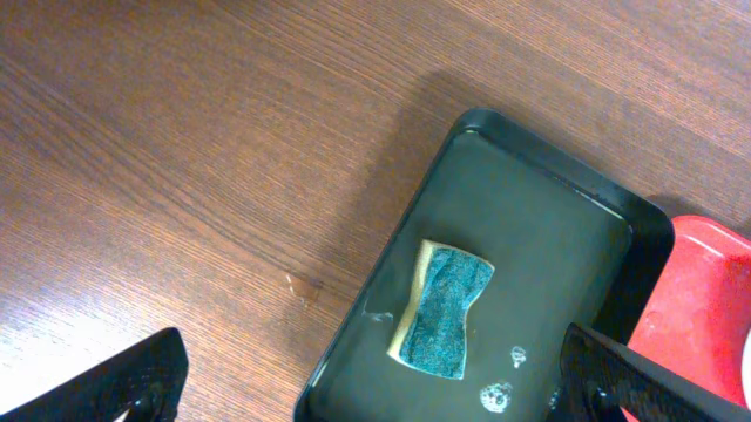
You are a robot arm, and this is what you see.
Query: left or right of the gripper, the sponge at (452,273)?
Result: Right.
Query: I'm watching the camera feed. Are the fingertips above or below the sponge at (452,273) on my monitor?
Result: Below.
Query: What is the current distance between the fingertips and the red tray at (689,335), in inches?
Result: 13.7 inches.
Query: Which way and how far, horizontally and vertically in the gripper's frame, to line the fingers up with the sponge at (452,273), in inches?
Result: Right: 2.2 inches and down: 3.6 inches.
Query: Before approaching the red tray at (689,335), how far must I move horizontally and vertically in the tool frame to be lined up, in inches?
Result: Right: 10.3 inches and down: 6.3 inches.
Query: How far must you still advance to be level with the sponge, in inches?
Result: 6.3 inches.
